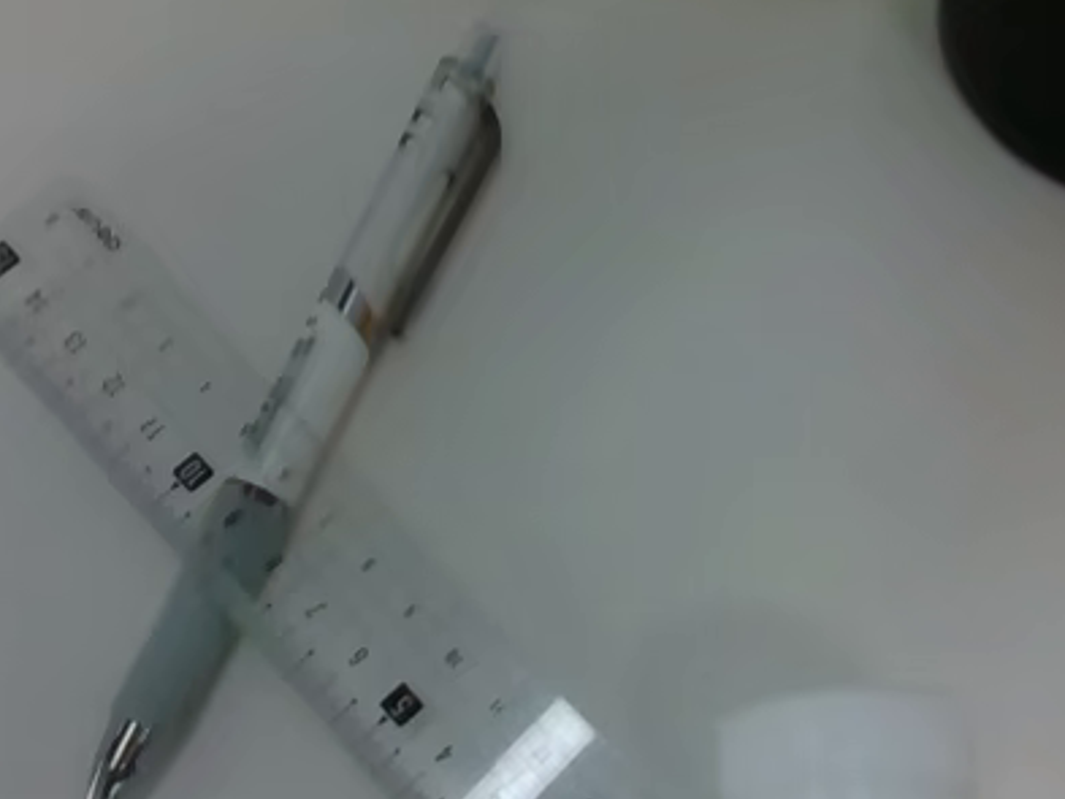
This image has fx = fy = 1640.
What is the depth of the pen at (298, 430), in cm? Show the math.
Actual size ≈ 1.2 cm
Opposite edges: (257, 409), (324, 444)
Size in pixels = √((324 − 257)² + (444 − 409)²) = 76 px
Distance from the camera = focal length × actual size / size in pixels = 1640 × 1.2 / 76 = 25.9 cm
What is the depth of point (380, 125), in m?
0.28
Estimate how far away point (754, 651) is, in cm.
24.3
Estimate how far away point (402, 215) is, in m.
0.27
